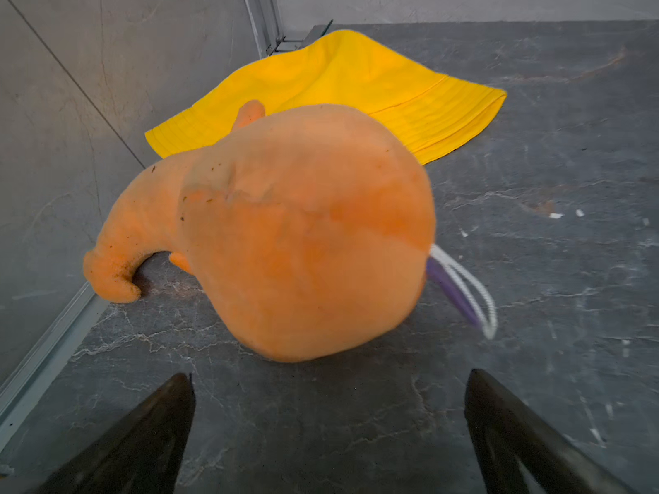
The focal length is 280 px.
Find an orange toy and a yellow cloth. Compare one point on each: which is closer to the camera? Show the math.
Orange toy: at (298, 239), depth ≈ 9.1 cm
Yellow cloth: at (341, 82), depth ≈ 23.8 cm
Depths: 9.1 < 23.8
Closer to the camera: orange toy
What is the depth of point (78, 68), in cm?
21.6
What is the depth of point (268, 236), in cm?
9.3
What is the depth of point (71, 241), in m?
0.23
